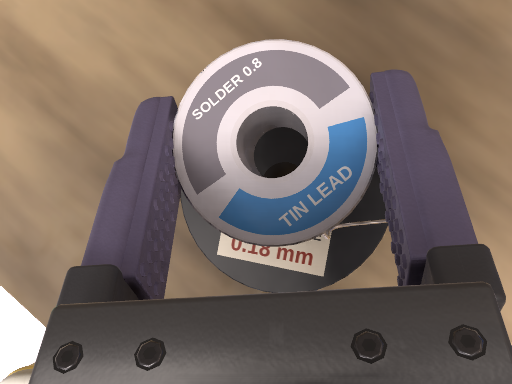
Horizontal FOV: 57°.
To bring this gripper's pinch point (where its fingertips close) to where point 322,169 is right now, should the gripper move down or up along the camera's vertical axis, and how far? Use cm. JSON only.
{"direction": "down", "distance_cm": 1.8}

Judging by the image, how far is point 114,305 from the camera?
0.075 metres

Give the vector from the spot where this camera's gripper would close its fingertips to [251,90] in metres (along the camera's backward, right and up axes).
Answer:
(0.011, -0.006, 0.002)

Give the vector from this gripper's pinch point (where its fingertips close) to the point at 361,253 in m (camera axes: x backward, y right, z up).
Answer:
(-0.039, 0.033, -0.045)

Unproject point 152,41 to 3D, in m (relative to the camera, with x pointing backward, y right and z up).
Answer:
(-0.256, -0.057, 0.082)

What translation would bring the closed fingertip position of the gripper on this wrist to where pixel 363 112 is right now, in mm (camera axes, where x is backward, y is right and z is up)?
(15, 21, -4)

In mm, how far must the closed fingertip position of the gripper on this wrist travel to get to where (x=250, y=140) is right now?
14

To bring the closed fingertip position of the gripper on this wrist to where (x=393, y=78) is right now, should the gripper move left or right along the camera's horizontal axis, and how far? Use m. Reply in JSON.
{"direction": "right", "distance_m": 0.029}

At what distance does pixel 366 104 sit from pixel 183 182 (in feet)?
0.162

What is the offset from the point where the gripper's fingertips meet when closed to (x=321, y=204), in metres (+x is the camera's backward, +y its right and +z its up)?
(0.014, 0.011, -0.026)

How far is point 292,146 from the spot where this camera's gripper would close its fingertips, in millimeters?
45

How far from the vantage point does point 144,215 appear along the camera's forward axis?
0.100m

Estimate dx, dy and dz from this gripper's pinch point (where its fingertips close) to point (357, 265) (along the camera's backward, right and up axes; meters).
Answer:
(-0.039, 0.032, -0.050)

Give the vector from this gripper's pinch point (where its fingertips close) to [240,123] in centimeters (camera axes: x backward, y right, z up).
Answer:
(1.1, -0.9, -0.6)

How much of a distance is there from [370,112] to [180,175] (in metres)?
0.050

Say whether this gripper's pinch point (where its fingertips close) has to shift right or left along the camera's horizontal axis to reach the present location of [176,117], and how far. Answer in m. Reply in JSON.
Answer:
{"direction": "left", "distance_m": 0.025}

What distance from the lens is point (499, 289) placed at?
7.6cm

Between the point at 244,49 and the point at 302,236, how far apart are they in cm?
4.9

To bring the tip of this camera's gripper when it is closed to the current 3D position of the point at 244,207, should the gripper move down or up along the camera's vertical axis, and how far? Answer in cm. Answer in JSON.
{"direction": "down", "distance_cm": 2.7}

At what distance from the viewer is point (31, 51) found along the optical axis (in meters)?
0.266
